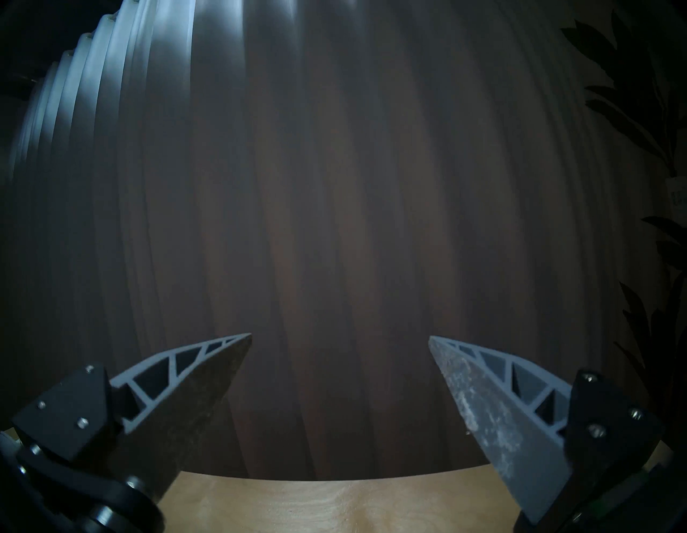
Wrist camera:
Prompt: From this vantage point, how far off is the spot at pixel (x=229, y=122)?
A: 132 cm B: 203 cm C: 86 cm
Response: C

Prompt: Given 110 cm, is the spot at pixel (x=356, y=341) nearer the camera than that?
A: Yes B: No
Response: A

Prompt: Which of the spot at pixel (x=521, y=169) and the spot at pixel (x=269, y=345) is the camera farther from?
A: the spot at pixel (x=269, y=345) B: the spot at pixel (x=521, y=169)
Response: A

Prompt: Which is at less depth: the spot at pixel (x=490, y=123) or the spot at pixel (x=273, y=55)?
A: the spot at pixel (x=273, y=55) B: the spot at pixel (x=490, y=123)
Response: B

Prompt: Taking depth into account, what's the distance between the spot at pixel (x=269, y=345) and the spot at pixel (x=521, y=169)?
A: 94 cm B: 56 cm C: 34 cm
Response: A

Prompt: Please verify whether the lens is less than 30 cm from the spot at pixel (x=386, y=56).
A: Yes B: No
Response: B

Prompt: What distance is there between the spot at pixel (x=356, y=341) and the spot at pixel (x=229, y=122)?
A: 400 cm B: 185 cm C: 85 cm
Response: C

